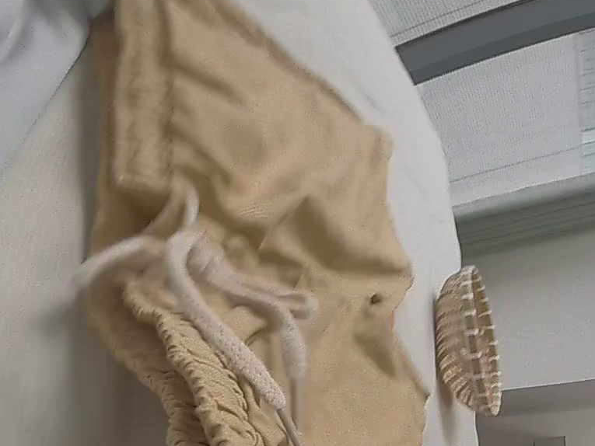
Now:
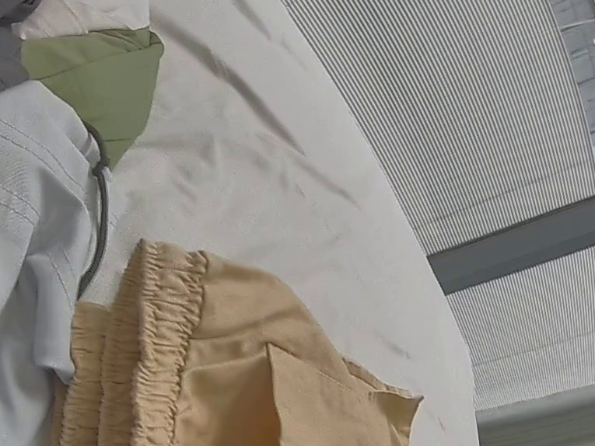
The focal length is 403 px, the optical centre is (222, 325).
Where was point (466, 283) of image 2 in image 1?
[434, 72]
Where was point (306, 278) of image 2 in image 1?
[281, 9]
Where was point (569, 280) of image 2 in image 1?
[538, 72]
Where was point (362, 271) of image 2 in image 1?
[331, 22]
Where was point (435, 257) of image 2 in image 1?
[401, 47]
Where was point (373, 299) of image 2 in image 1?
[345, 49]
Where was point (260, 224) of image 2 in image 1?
out of view
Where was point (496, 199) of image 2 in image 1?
out of view
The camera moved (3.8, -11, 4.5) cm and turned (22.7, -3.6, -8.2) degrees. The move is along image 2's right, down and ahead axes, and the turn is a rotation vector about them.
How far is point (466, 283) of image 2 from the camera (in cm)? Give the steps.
Match in image 1: (434, 72)
Lens distortion: too large to triangulate
Depth ~ 128.6 cm
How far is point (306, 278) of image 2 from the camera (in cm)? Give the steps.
Match in image 1: (281, 9)
Lens distortion: too large to triangulate
Depth ~ 40.1 cm
